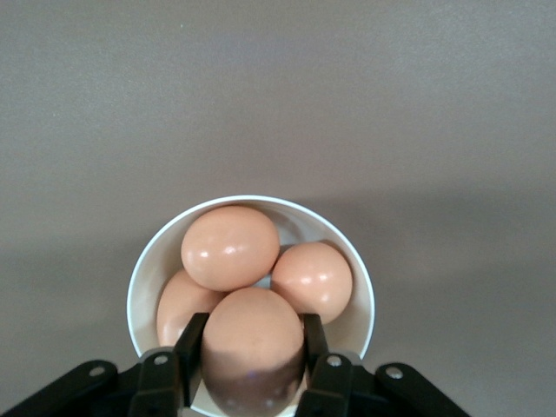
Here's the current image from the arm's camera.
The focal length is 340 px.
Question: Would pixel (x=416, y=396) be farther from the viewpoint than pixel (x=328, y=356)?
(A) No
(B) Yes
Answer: (A)

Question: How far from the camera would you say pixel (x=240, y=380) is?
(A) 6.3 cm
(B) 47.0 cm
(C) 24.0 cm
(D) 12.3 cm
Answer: (D)

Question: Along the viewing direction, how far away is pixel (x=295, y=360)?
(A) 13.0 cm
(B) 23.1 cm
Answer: (A)

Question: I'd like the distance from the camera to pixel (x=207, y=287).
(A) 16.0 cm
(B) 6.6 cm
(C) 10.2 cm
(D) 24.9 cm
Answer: (A)

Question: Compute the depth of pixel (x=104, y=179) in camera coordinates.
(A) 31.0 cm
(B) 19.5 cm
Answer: (B)

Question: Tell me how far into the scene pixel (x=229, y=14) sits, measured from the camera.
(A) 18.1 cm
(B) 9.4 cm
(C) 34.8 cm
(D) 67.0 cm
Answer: (A)

